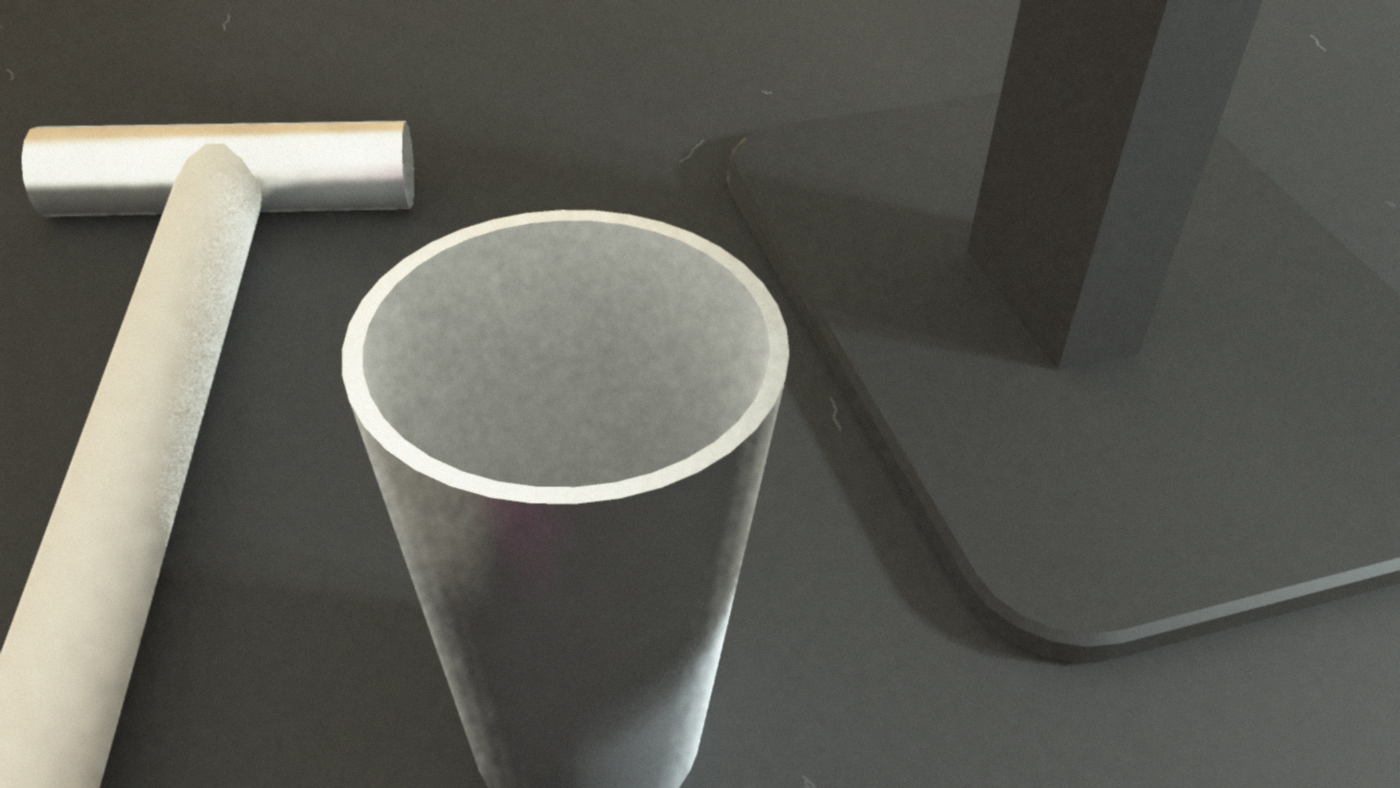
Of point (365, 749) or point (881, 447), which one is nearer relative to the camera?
point (365, 749)

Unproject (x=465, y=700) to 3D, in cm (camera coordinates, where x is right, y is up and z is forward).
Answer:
(-4.2, -5.6, 23.7)

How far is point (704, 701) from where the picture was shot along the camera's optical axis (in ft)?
0.822

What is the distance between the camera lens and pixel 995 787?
27.0cm

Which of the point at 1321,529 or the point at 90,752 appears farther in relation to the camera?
the point at 1321,529

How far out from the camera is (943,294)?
0.373 meters

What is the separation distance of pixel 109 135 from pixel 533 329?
0.220 meters

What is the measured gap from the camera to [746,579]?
308 mm

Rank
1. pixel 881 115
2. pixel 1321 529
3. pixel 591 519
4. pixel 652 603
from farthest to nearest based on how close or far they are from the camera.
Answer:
pixel 881 115 → pixel 1321 529 → pixel 652 603 → pixel 591 519

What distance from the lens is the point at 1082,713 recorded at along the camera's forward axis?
11.19 inches

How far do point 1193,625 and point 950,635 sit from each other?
0.054 m

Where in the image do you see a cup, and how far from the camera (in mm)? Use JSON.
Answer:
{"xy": [571, 398], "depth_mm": 249}

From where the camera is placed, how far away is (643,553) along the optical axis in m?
0.191

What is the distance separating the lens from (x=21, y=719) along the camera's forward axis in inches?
9.68

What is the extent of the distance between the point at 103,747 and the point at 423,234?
7.54 inches

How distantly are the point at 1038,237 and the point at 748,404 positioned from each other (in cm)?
15.8

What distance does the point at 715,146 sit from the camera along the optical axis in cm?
44.4

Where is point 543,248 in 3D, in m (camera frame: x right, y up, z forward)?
(-0.027, 0.025, 0.228)
